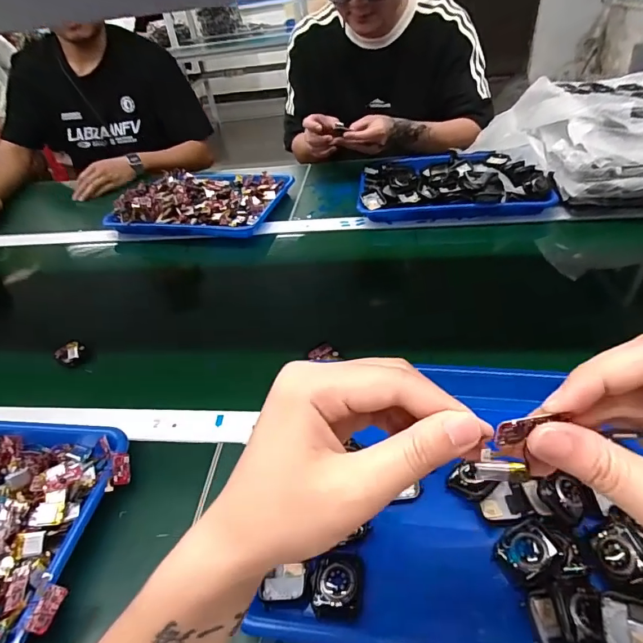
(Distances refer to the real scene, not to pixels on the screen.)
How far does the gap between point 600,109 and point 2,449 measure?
2.995 ft

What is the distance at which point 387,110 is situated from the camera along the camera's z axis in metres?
1.065

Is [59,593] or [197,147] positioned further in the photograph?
[197,147]

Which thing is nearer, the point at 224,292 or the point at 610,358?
the point at 610,358

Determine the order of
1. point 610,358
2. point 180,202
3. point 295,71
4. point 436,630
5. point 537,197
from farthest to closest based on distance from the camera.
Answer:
point 295,71 > point 180,202 > point 537,197 > point 436,630 > point 610,358

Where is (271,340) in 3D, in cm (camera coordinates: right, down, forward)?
(-11.2, 4.2, 96.5)

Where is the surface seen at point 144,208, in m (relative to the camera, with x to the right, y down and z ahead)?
(-0.333, -0.212, 0.816)

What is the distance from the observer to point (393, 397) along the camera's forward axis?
16.9 cm

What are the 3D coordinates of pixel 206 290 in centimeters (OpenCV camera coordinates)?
(-22.8, -6.1, 86.1)

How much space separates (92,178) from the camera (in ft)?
3.376

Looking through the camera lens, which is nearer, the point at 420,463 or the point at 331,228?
the point at 420,463

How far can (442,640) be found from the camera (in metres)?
0.304

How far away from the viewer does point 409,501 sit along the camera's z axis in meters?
0.357

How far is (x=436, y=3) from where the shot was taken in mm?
941

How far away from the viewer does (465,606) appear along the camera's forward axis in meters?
0.313

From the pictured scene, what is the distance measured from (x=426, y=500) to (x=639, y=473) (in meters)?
0.227

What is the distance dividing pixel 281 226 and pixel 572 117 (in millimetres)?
517

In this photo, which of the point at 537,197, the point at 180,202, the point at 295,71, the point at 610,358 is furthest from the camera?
the point at 295,71

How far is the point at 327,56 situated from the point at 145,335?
0.790 metres

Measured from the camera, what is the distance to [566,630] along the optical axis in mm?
275

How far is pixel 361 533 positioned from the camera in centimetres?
33.8

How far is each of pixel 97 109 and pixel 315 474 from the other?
1.281 meters

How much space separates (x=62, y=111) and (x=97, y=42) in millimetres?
203
